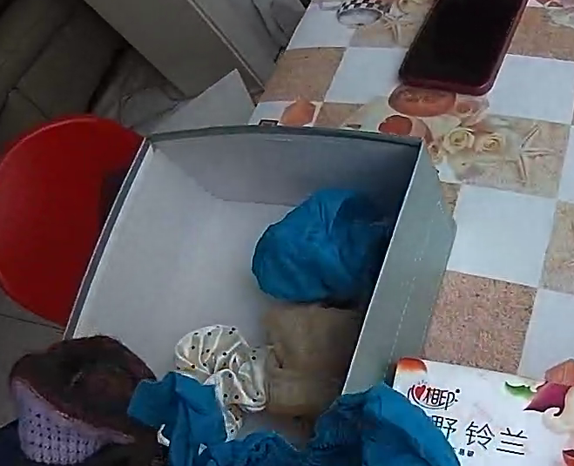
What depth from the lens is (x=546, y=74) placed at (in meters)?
0.360

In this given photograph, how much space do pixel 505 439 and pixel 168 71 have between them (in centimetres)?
131.8

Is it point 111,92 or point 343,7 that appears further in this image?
point 111,92

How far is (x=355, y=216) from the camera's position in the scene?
0.319 meters

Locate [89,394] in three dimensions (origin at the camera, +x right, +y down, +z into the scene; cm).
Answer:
(-6.9, 5.0, 16.9)

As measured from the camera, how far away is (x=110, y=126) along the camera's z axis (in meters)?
0.794

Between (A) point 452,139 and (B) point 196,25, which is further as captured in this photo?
(B) point 196,25

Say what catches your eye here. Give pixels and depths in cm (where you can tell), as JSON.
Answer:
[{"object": "dark phone", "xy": [470, 23], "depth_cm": 40.0}, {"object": "white dotted scrunchie", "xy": [222, 372]}, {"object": "flat printed pack", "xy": [544, 437], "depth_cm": 20.7}, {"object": "red stool", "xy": [48, 211], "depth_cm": 77.2}]

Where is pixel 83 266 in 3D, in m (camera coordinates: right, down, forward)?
(-0.325, 0.036, 0.814)

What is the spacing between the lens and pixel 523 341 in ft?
0.950

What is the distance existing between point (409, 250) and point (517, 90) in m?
0.187

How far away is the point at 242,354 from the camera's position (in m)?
0.346

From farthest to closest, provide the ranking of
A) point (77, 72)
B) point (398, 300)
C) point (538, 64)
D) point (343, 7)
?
point (77, 72) > point (343, 7) > point (538, 64) > point (398, 300)

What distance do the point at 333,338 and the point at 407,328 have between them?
4.5 cm

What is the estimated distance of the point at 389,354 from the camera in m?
0.265

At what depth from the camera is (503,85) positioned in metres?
0.372

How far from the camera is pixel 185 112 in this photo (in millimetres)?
1095

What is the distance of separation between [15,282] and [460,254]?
65.0cm
